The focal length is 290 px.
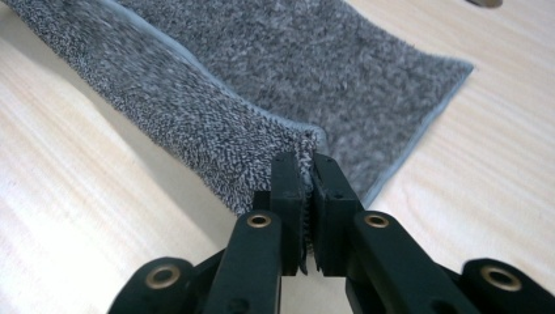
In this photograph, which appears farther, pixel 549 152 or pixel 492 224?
pixel 549 152

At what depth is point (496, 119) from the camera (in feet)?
0.684

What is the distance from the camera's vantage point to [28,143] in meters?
0.160

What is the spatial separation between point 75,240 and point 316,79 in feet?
0.567

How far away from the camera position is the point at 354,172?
0.566ft

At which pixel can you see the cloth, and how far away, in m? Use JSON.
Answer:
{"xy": [295, 72], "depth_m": 0.205}

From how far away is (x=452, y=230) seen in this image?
161 mm

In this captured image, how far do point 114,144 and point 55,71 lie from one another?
75 mm

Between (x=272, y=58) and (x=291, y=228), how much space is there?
0.159 meters

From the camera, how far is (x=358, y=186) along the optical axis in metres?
0.168

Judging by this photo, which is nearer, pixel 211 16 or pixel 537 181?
pixel 537 181

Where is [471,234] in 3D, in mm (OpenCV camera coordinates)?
(111, 45, 161)

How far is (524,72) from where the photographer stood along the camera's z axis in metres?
0.240

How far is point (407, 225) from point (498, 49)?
0.206 metres

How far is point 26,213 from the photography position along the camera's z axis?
5.57 inches

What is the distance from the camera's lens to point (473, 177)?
181mm

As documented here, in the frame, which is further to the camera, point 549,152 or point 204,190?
point 549,152

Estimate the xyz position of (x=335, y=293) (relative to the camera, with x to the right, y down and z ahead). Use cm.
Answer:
(2.9, 6.7, 13.8)
